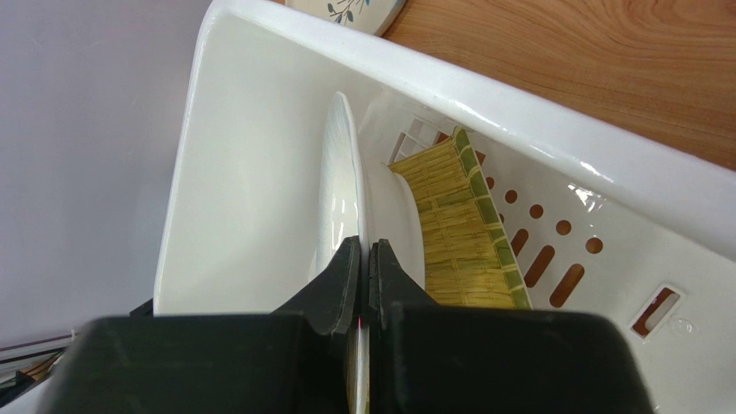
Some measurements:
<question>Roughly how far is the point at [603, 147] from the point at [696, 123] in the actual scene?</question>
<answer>About 17.1cm.</answer>
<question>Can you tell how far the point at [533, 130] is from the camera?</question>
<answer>Somewhere near 8.6cm.</answer>
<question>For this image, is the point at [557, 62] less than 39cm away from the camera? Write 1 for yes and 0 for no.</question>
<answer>1</answer>
